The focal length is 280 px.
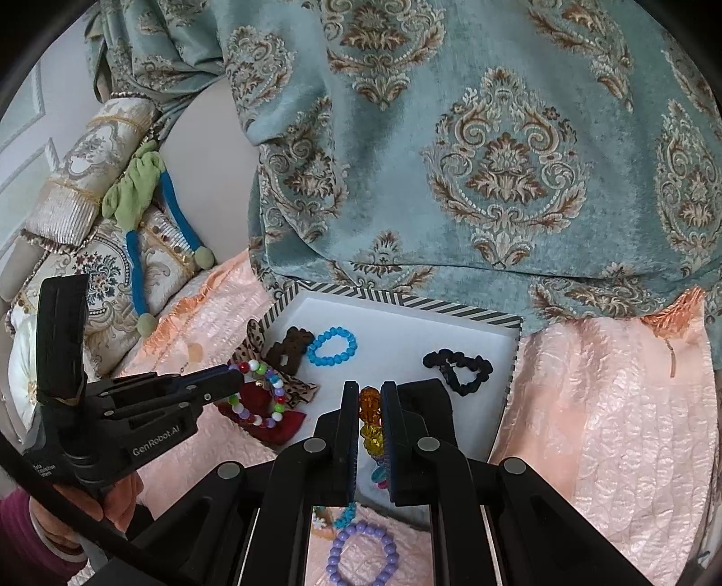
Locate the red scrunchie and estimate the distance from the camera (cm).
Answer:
(287, 428), 28.1 cm

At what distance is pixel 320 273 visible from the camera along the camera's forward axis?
18.34 inches

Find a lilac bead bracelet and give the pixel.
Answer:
[363,557]

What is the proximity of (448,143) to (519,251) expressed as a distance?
0.164m

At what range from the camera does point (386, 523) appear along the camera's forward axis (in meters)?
0.195

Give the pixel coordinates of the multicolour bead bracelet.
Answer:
(260,392)

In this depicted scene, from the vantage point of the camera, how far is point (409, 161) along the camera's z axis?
0.328 metres

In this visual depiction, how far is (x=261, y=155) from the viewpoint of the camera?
0.379 meters

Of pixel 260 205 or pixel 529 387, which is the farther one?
pixel 260 205

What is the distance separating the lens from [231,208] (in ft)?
2.001

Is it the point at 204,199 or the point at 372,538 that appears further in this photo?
the point at 204,199

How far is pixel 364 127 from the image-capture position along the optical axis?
0.313 metres

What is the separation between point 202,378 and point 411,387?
0.181 m

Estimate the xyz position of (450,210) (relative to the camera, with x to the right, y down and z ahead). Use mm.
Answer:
(112, -142, 328)

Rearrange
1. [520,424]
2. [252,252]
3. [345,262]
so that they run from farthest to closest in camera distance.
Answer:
1. [252,252]
2. [345,262]
3. [520,424]

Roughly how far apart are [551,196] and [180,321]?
70.1 cm

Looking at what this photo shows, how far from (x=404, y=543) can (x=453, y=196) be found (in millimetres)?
382

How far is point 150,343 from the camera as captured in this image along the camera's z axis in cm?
50.6

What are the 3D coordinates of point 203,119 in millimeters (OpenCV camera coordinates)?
(-392, -492, 464)

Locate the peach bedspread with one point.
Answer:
(609, 428)

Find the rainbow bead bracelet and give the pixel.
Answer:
[371,419]

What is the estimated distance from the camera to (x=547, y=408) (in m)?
0.203
